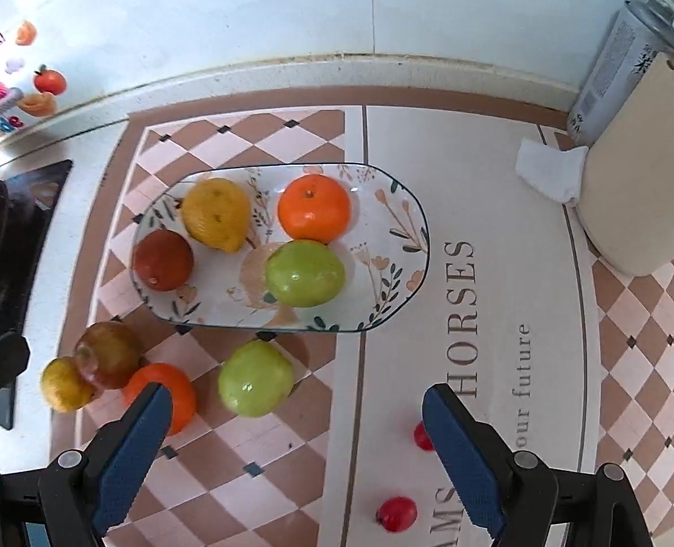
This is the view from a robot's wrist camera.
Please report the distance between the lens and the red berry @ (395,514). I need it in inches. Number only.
8.6
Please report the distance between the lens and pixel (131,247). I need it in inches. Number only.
13.1
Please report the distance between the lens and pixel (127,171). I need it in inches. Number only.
14.6
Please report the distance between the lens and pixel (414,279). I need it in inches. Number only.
11.0
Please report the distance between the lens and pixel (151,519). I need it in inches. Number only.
9.3
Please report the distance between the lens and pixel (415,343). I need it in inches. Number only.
11.3
